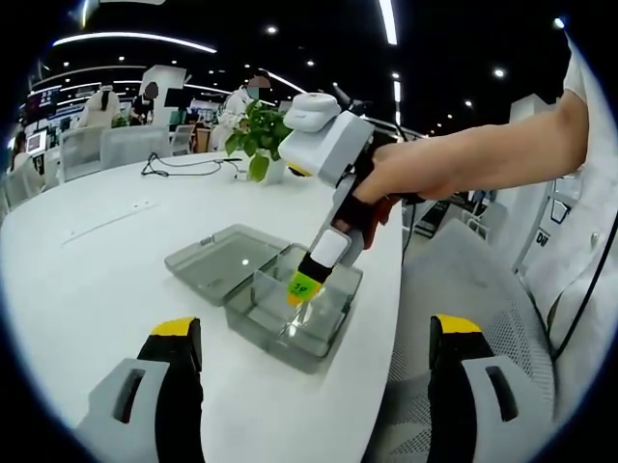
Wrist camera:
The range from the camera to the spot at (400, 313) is 29.7 cm.
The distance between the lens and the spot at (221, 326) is 19.6 cm.
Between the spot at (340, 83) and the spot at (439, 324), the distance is 552.8 cm.
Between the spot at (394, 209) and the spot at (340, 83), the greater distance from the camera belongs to the spot at (340, 83).
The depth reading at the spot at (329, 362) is 18.9 cm.
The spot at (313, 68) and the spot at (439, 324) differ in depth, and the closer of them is the spot at (439, 324).
